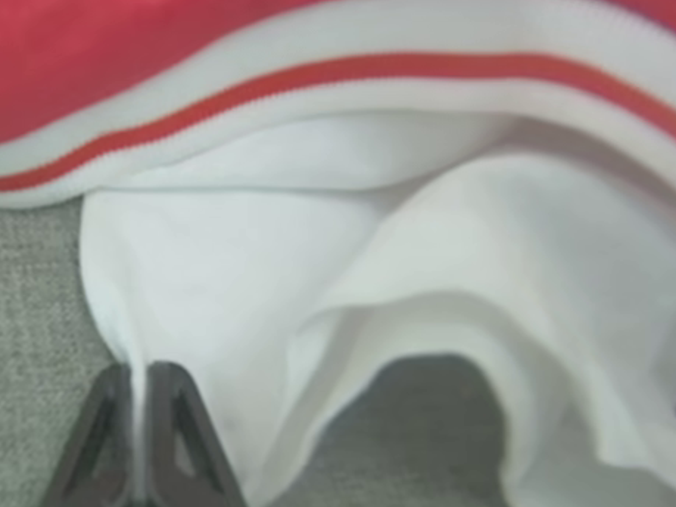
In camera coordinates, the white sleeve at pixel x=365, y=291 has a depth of 3.7 inches.
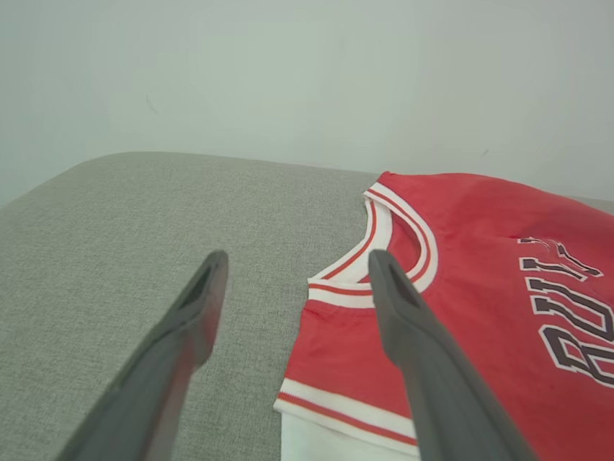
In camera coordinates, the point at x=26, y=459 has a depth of 5.8 inches.
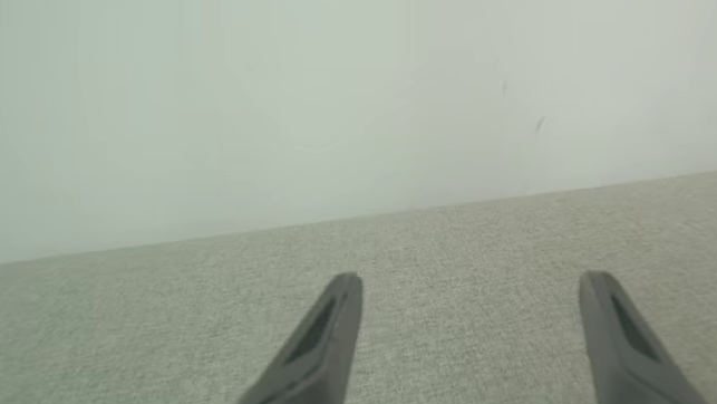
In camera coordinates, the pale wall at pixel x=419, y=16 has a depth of 17.5 inches.
